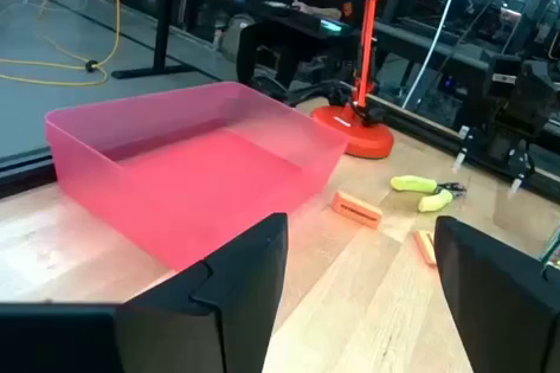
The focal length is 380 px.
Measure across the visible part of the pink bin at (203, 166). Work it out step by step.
True span ≈ 26.8 cm
Edge pixels: (72, 197), (341, 153)
Apparent span = √((341 − 72)² + (197 − 153)²) = 273 px
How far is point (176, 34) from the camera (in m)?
4.131
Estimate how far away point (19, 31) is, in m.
2.991
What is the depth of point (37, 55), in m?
2.727
